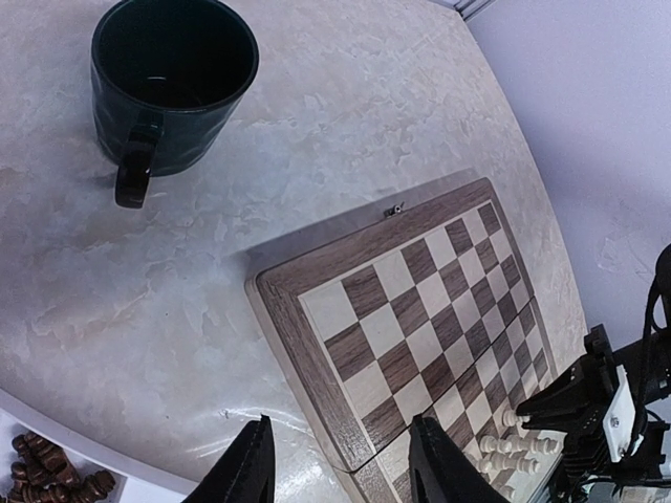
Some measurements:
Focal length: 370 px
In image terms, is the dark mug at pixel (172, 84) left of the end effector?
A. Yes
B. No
A
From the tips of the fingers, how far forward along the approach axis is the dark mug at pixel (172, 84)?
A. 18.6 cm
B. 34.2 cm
A
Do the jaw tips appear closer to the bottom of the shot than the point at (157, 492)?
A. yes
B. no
B
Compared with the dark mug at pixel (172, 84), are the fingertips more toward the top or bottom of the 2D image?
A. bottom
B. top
A
